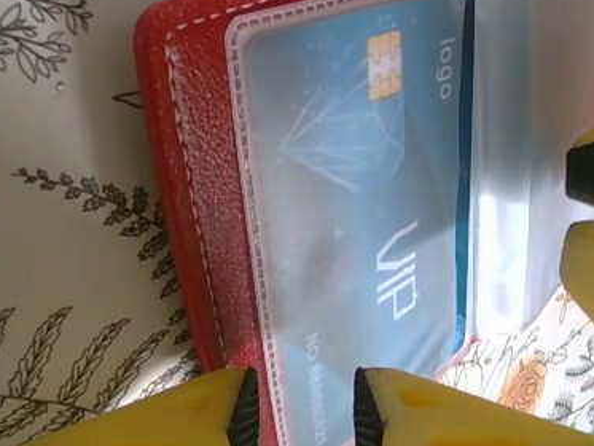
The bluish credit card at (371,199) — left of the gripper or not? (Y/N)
N.
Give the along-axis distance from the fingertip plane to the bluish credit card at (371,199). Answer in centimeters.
The along-axis distance from the fingertips to the bluish credit card at (371,199) works out to 3 centimeters.
